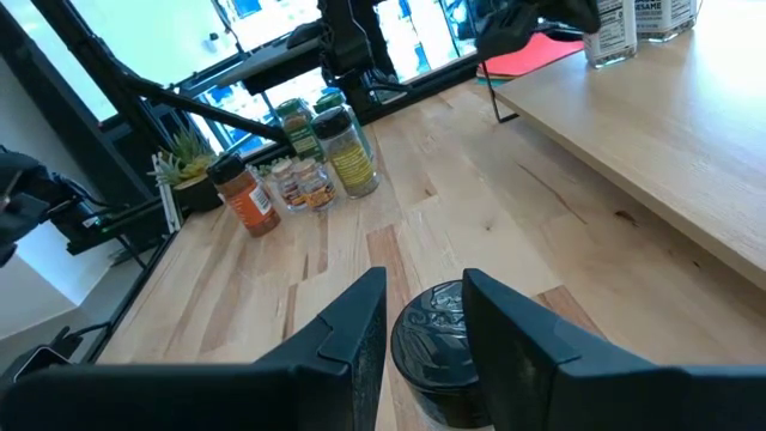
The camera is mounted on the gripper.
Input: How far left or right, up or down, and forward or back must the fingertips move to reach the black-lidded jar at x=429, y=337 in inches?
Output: 0.1 inches right / 1.0 inches down / 0.3 inches forward
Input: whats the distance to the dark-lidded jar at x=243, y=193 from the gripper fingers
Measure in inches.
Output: 16.3 inches
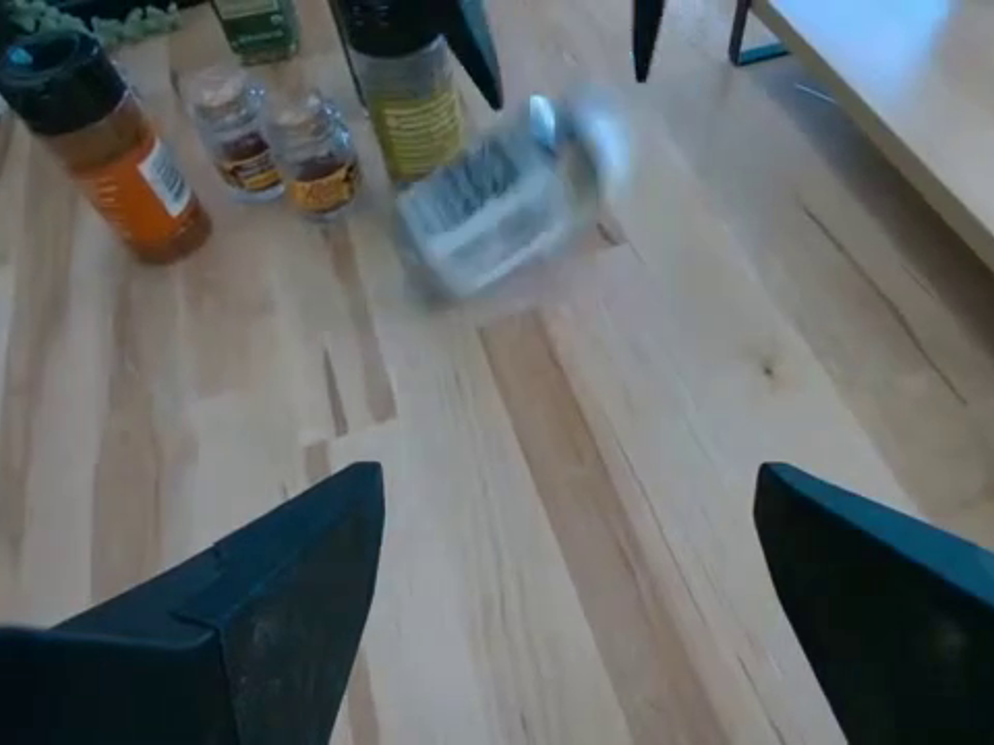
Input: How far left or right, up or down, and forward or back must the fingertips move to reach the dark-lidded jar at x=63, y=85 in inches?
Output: 7.5 inches left / 2.8 inches up / 7.7 inches forward
